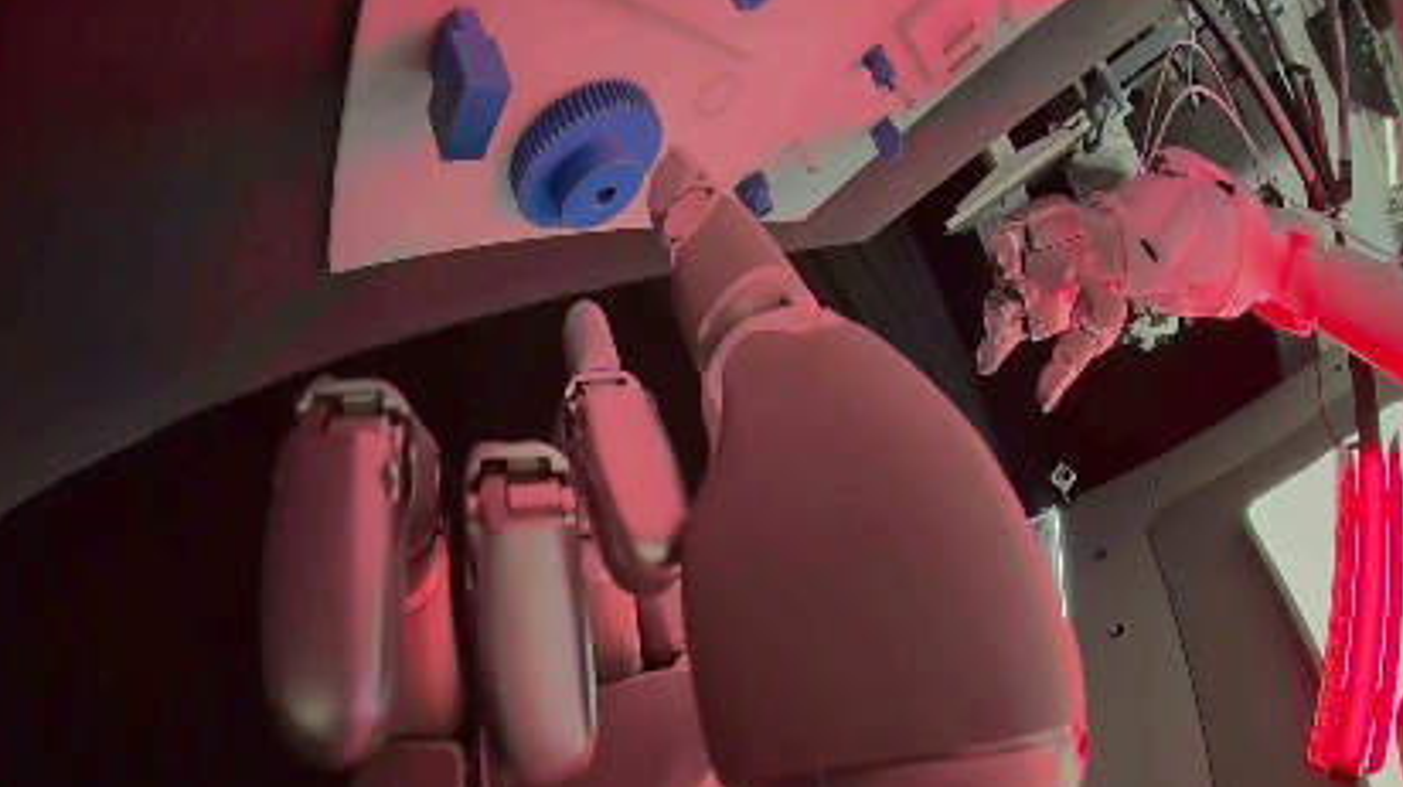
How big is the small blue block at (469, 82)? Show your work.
True span ≈ 3.0 cm
Endpoints: (469, 11), (469, 158)
Apparent span = 158 − 11 = 147 px
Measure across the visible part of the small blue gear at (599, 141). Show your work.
True span ≈ 5.6 cm
Endpoints: (526, 216), (646, 95)
Apparent span = √((646 − 526)² + (216 − 95)²) = 170 px
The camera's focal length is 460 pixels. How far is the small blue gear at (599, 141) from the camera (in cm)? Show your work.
Distance = focal length × true span / apparent span = 460 × 5.6 / 170 = 15.2 cm
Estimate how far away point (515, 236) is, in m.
0.188
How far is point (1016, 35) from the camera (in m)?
0.269
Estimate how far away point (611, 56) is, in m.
0.131
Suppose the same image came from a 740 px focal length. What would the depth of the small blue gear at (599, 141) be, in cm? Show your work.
Distance = focal length × true span / apparent span = 740 × 5.6 / 170 = 24.4 cm
